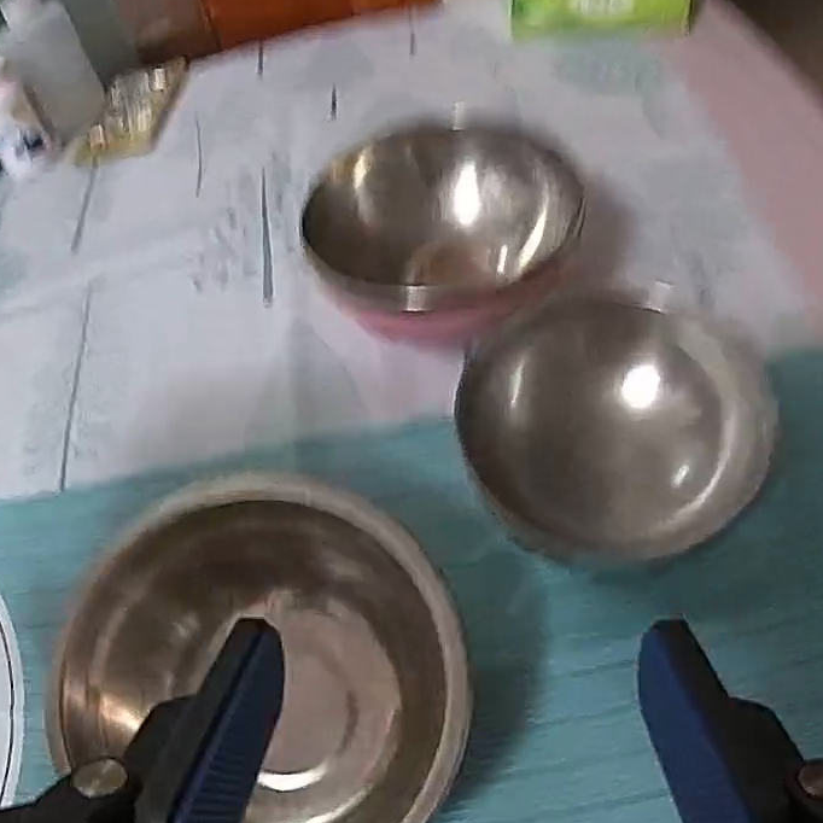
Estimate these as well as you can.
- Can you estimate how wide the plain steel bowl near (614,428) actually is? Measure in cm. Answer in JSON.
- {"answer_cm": 11.0}
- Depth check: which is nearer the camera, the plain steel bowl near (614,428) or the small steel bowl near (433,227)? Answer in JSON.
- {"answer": "plain steel bowl"}
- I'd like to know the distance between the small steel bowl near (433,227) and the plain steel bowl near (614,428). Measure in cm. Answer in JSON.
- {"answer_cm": 13.2}
